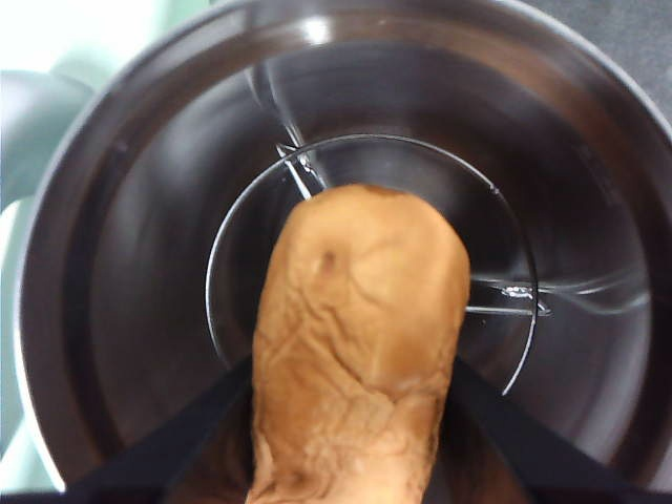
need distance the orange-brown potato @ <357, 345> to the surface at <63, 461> Estimated: 7.1 centimetres.
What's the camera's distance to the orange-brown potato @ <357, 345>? Somewhere near 8.9 centimetres.
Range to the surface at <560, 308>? Looks like 13.1 centimetres.
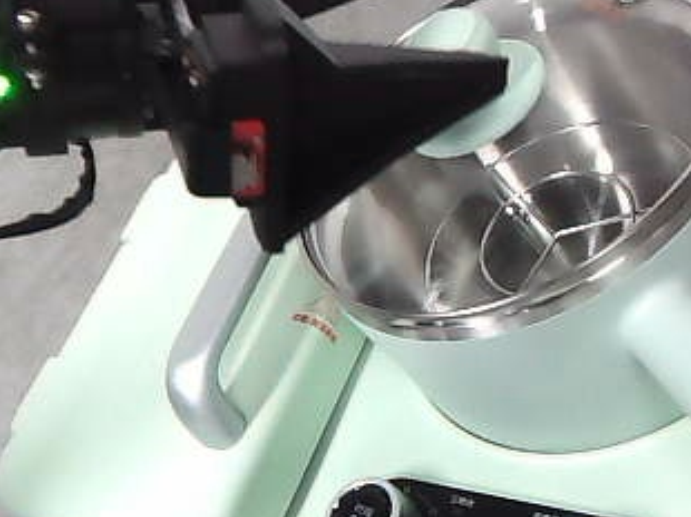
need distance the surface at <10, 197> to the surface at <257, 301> Estimated: 50.6 centimetres.
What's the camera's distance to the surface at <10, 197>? Somewhere near 85.4 centimetres.
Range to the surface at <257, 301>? Looks like 41.9 centimetres.
